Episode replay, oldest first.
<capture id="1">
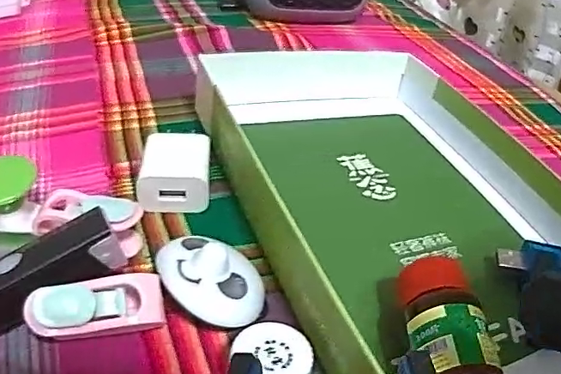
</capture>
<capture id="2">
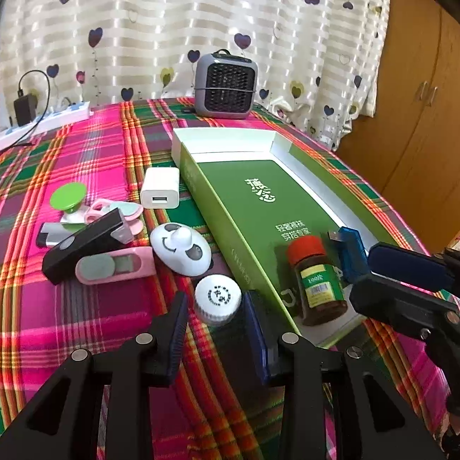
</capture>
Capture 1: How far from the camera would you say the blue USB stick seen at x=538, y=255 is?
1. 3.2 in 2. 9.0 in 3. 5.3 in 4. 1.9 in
2
